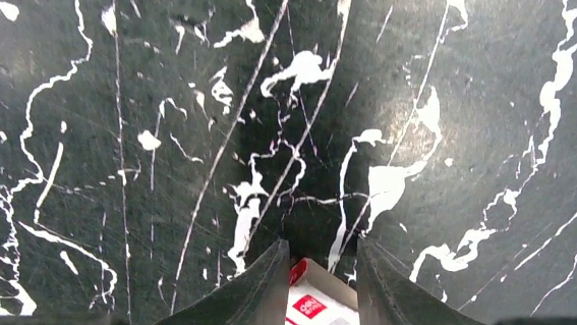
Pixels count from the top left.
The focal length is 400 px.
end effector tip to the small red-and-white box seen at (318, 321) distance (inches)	1
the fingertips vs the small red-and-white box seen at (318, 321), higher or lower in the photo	higher
